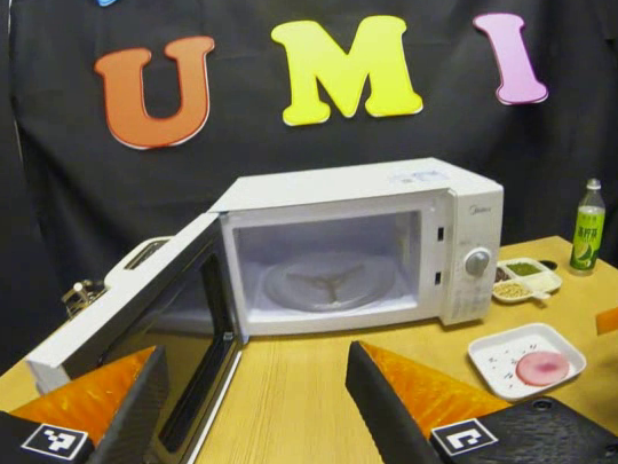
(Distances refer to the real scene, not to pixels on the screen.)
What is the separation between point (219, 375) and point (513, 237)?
0.797 meters

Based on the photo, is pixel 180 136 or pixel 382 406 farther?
pixel 180 136

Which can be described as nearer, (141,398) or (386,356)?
(141,398)

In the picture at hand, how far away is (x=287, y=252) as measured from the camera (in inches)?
25.44

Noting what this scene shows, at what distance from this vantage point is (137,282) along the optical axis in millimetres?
264

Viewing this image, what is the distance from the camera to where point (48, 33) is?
62.1 cm

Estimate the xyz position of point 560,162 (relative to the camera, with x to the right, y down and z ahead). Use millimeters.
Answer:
(684, -185, 800)

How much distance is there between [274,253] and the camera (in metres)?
0.642

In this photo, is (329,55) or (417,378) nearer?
(417,378)

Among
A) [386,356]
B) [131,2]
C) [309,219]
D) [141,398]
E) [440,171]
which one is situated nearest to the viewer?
[141,398]

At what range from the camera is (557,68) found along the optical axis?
2.385 feet

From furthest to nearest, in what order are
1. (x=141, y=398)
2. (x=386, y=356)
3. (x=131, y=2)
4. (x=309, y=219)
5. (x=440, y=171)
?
(x=131, y=2) → (x=440, y=171) → (x=309, y=219) → (x=386, y=356) → (x=141, y=398)

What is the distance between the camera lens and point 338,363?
0.464 metres

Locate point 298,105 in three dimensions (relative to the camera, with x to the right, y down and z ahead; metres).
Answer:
(-0.019, -0.313, 0.759)

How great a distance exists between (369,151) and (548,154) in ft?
1.649

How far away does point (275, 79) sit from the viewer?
2.428ft

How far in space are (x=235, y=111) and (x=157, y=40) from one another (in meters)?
0.281

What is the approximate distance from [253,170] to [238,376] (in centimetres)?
50.1

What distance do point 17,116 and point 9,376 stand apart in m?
0.714

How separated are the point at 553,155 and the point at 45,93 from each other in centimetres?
131.9

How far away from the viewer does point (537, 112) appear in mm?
765

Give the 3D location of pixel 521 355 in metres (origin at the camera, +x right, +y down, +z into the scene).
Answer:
(0.287, 0.194, 0.406)

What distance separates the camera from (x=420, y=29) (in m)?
0.721
